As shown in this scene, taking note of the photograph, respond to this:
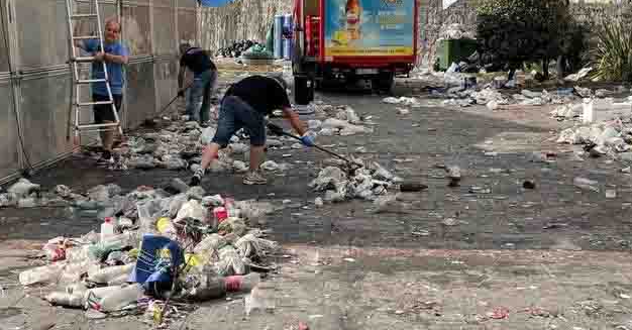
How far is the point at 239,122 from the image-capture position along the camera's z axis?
10.0m

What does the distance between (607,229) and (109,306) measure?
446 centimetres

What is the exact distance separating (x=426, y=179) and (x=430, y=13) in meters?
23.8

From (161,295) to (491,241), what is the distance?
9.76 feet

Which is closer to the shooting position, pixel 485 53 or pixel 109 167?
pixel 109 167

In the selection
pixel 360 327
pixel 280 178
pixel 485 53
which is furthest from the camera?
pixel 485 53

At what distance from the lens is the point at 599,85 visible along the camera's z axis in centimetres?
2182

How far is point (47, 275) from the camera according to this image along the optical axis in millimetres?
6021

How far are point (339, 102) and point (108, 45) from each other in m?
8.84

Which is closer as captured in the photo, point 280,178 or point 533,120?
point 280,178

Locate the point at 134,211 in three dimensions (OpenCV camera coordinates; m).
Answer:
(-1.58, 0.40, 7.86)

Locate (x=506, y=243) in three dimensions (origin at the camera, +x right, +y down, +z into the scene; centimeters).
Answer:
(152, 63, 736)

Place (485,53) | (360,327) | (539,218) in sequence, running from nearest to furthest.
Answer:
1. (360,327)
2. (539,218)
3. (485,53)

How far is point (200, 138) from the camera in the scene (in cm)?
1311

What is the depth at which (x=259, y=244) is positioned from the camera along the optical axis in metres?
6.75

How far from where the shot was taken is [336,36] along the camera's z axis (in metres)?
20.8

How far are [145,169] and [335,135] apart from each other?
4163 mm

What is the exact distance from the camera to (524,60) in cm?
2271

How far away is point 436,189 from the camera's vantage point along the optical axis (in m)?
9.74

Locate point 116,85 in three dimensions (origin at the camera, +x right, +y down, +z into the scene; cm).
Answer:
(-258, -103, 1175)

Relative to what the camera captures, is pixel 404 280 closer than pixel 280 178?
Yes

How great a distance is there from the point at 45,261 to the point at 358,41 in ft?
49.8

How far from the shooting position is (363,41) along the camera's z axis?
21.1 metres
